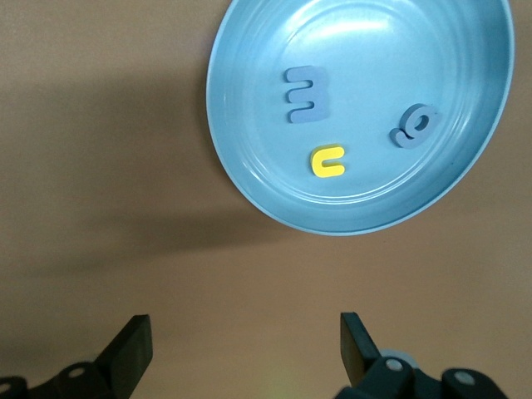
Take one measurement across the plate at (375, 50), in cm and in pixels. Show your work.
Real size ≈ 19.3 cm
Edge pixels: (208, 118), (499, 118)
Size in pixels = 499 − 208 = 291 px
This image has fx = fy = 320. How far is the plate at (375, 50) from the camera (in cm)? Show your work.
Distance = focal length × real size ÷ size in pixels = 320 × 19.3 ÷ 291 = 21.2 cm
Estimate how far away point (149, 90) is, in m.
0.214
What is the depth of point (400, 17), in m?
0.202
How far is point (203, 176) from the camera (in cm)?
24.4
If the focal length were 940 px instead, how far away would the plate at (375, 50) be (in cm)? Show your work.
Distance = focal length × real size ÷ size in pixels = 940 × 19.3 ÷ 291 = 62.3 cm
